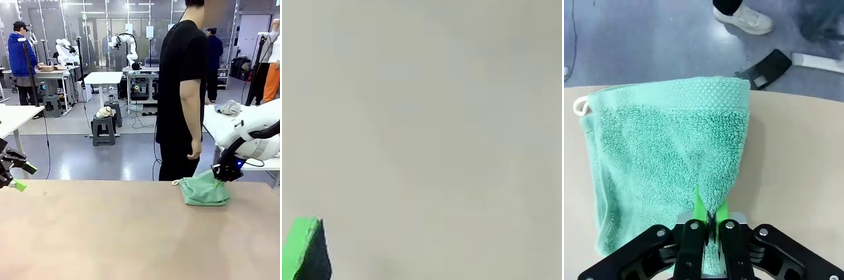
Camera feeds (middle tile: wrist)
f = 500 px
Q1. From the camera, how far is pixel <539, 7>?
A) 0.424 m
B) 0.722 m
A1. A

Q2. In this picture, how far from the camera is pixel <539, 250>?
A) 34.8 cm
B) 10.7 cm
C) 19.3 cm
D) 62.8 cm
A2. A

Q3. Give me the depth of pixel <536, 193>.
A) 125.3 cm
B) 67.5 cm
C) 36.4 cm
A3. C

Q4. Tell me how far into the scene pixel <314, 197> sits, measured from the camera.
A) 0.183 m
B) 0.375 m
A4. B

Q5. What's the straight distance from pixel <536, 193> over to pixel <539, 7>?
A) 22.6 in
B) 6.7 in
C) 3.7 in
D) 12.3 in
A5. B

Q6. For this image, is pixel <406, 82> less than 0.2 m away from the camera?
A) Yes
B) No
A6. B

